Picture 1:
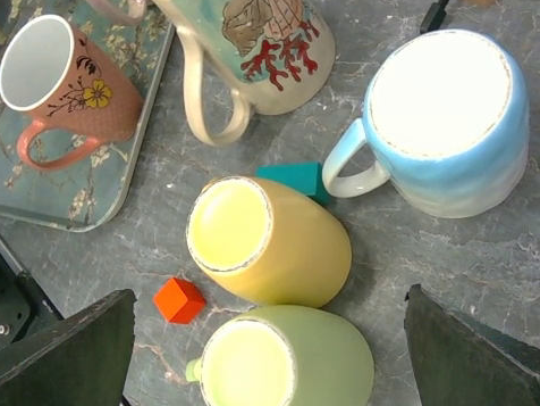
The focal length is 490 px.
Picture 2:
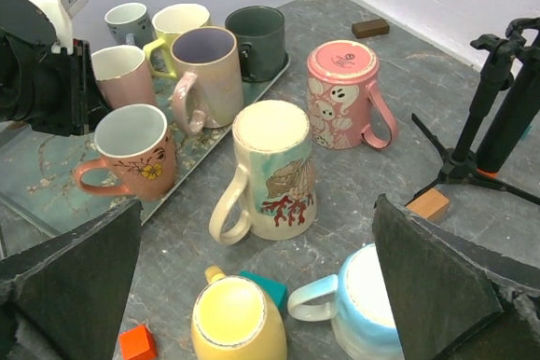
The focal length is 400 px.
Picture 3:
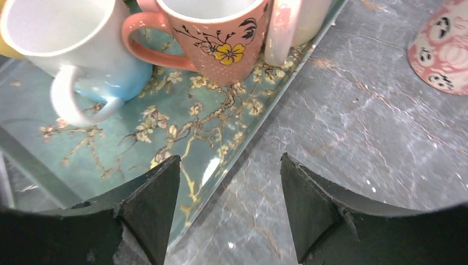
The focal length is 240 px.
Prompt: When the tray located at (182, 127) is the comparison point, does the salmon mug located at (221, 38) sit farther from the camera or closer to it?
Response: closer

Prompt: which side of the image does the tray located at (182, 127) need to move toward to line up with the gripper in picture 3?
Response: right

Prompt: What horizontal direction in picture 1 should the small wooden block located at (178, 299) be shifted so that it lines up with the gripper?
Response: right

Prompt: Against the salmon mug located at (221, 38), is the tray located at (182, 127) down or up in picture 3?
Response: down

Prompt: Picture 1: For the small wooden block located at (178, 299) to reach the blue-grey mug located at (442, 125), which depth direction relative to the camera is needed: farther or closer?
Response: closer

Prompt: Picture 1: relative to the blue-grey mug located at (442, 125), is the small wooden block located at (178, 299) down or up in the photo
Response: down

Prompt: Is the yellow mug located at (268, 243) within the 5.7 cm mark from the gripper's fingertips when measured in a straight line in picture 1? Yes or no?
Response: no

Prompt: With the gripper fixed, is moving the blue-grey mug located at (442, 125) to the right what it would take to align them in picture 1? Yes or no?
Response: no

